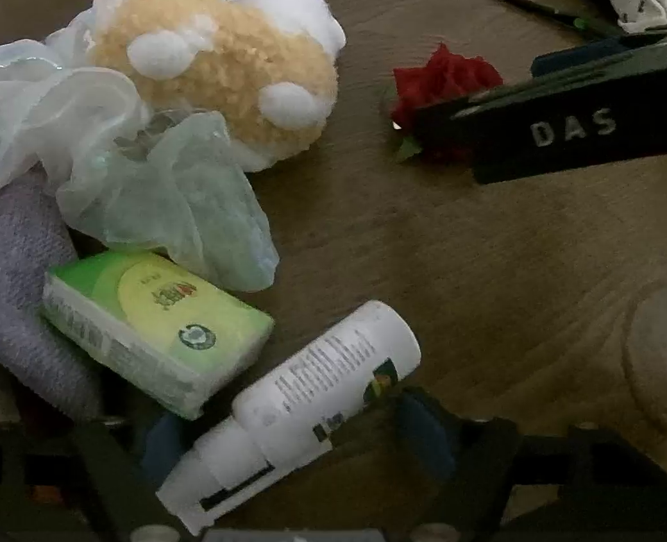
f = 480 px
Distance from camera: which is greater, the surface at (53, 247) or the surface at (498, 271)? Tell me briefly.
It's the surface at (498, 271).
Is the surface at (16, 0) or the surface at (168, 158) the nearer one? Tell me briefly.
The surface at (168, 158) is the nearer one.
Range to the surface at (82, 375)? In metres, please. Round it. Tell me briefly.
About 0.14m.
